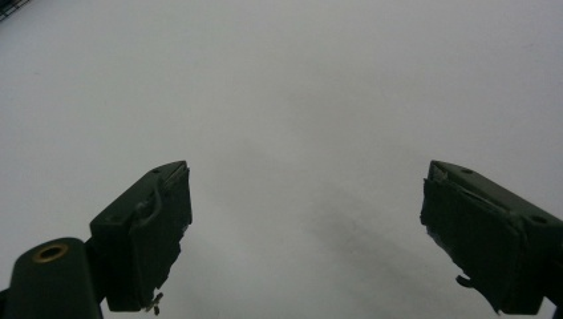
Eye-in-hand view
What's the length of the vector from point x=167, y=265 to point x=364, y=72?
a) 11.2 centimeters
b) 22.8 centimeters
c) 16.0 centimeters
c) 16.0 centimeters
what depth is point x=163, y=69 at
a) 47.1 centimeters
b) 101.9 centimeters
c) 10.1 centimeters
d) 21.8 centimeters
d) 21.8 centimeters
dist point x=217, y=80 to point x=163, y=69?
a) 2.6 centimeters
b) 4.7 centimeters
b) 4.7 centimeters
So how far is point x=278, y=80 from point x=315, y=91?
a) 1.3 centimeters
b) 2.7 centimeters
b) 2.7 centimeters
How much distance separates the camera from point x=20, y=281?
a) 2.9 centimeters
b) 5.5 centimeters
b) 5.5 centimeters
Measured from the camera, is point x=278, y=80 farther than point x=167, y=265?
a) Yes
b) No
a) Yes
